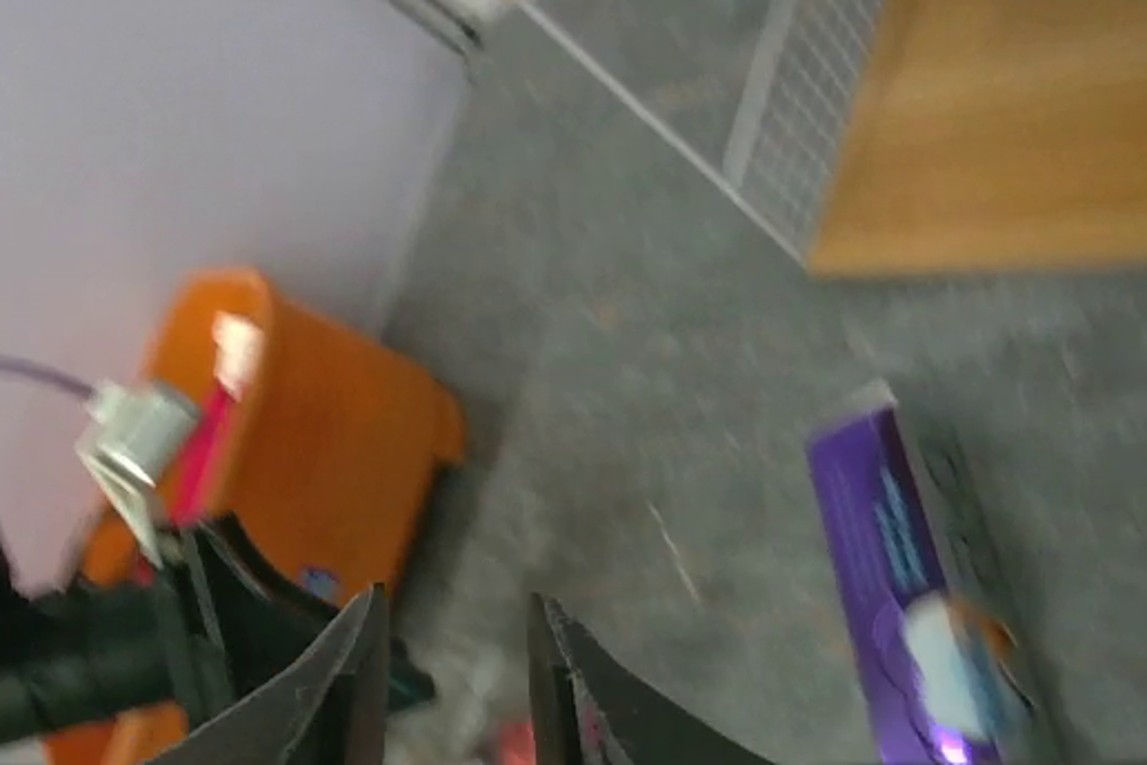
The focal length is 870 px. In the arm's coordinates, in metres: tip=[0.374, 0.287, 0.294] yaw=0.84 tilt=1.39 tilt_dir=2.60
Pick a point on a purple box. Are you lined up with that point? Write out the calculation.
Purple box: at (950, 690)
Going straight down, the gripper lands at: (959, 751)
Error right in the image ≈ 0.002 m
Error up in the image ≈ 0.020 m
Image right, in the arm's axes = (cos(yaw), sin(yaw)) = (cos(0.84), sin(0.84)) = (0.667, 0.745)
Image up, in the arm's axes = (-sin(yaw), cos(yaw)) = (-0.745, 0.667)
Move = error right × image right + error up × image up = 0.002 × (0.667, 0.745) + 0.020 × (-0.745, 0.667) = (-0.014, 0.015) m
Goal = tip + move = (0.374, 0.287) + (-0.014, 0.015) = (0.360, 0.302) m
Length of the move = √((-0.014)² + 0.015²) = 0.021 m
Lined up (within 0.02 m)? 0.021 ≥ 0.02, so no
